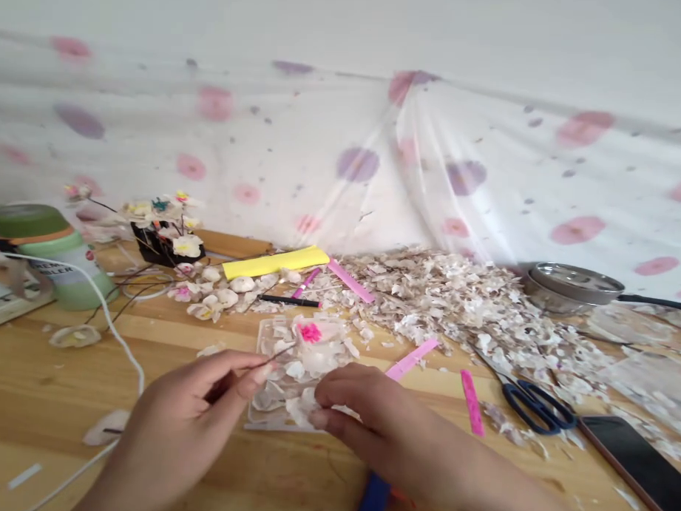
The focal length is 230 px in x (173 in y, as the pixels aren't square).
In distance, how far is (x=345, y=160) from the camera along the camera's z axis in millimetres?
491

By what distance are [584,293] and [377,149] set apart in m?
0.60

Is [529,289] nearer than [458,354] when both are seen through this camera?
No

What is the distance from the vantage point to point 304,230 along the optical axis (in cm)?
62.5

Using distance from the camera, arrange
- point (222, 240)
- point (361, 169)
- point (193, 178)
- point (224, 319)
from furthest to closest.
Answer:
point (222, 240)
point (193, 178)
point (361, 169)
point (224, 319)

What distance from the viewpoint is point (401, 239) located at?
61.4 centimetres

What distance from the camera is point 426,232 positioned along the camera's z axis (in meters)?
0.59

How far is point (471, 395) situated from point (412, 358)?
3.95 inches

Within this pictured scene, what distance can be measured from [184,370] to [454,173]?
577mm

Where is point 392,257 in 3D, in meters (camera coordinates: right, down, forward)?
(0.137, 0.006, 0.624)

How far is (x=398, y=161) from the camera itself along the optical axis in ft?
1.57

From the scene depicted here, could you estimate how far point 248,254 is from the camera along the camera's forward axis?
0.62m

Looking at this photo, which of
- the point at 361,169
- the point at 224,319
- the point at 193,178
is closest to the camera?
the point at 224,319

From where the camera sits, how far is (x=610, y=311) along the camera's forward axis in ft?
2.12

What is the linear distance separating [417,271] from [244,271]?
39.6cm

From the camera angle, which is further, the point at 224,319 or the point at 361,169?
the point at 361,169

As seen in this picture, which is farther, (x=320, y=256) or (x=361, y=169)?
(x=320, y=256)

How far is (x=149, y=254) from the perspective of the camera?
524mm

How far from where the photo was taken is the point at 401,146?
455mm

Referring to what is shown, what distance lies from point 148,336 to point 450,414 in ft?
1.61

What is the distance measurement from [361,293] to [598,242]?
1.910 feet

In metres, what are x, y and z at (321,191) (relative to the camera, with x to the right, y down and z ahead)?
(-0.045, -0.201, 0.546)

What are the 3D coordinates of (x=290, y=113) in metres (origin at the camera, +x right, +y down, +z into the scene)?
(-0.097, -0.360, 0.437)
